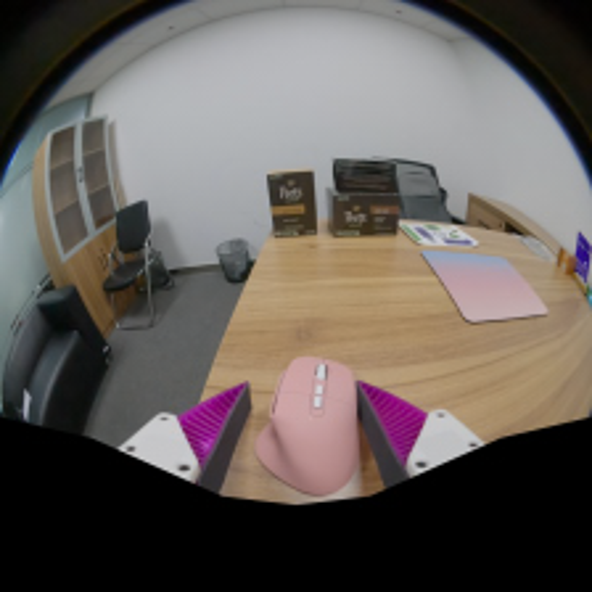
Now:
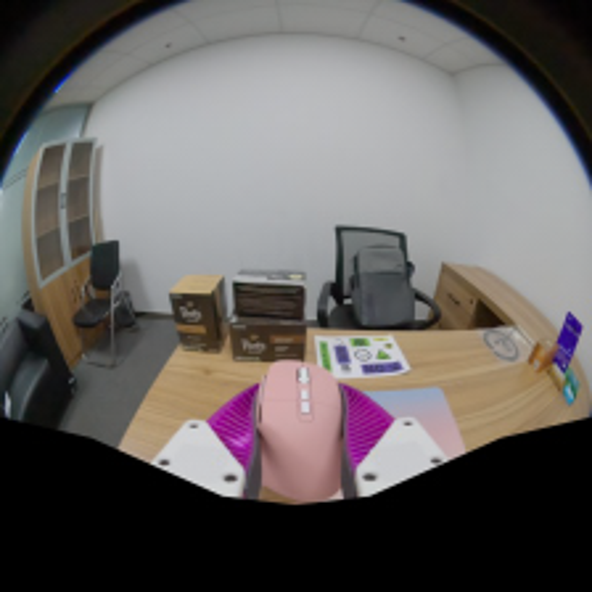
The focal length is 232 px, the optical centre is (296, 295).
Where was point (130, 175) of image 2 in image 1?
[151, 138]
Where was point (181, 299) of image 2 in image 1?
[280, 179]
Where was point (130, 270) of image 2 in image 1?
[160, 230]
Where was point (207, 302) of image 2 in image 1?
[307, 180]
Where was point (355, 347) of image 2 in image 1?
[431, 230]
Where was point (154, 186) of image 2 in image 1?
[179, 143]
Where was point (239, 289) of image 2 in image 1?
[339, 165]
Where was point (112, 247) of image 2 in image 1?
[140, 207]
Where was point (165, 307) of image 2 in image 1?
[200, 260]
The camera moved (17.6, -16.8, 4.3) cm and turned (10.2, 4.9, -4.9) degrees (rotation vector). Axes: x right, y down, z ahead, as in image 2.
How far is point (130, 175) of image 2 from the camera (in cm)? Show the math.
In image 1: (151, 138)
Lens distortion: too large to triangulate
Depth by eye: about 135.3 cm
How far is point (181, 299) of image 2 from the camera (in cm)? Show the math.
In image 1: (280, 179)
Lens distortion: too large to triangulate
Depth by eye: about 41.9 cm
